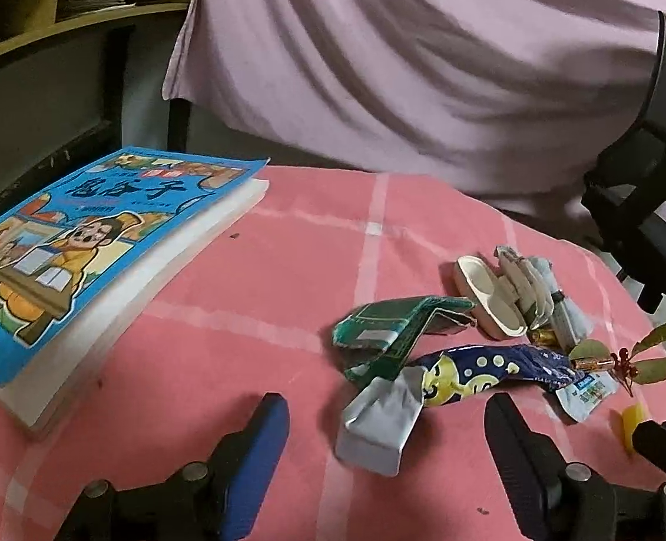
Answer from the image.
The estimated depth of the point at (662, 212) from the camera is 32.0 inches.
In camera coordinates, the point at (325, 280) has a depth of 7.1 inches.
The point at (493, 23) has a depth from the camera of 26.2 inches.
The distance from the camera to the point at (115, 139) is 41.1 inches.
